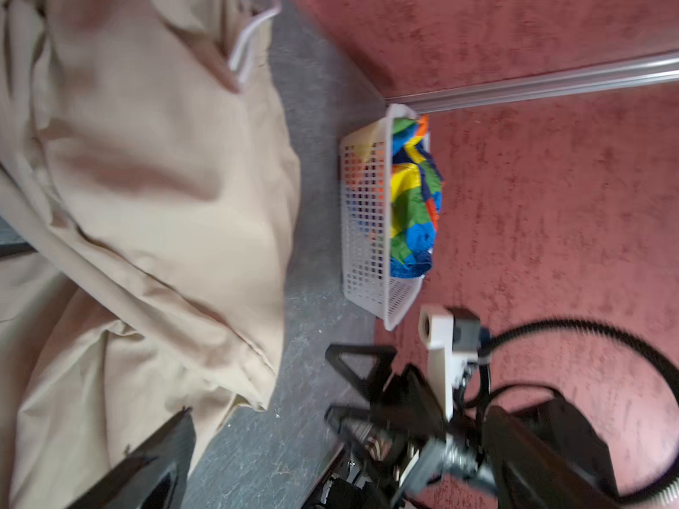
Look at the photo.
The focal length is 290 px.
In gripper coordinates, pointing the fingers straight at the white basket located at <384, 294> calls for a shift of 79 millimeters to the right and 181 millimeters down.
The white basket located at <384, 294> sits 397 millimeters from the gripper's fingertips.
